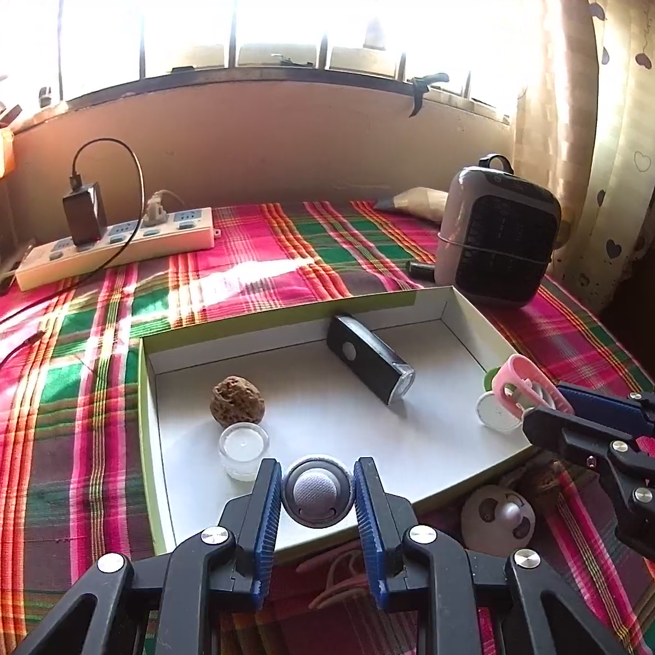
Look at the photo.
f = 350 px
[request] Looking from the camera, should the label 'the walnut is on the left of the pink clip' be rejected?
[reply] no
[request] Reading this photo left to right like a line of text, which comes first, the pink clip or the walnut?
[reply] the walnut
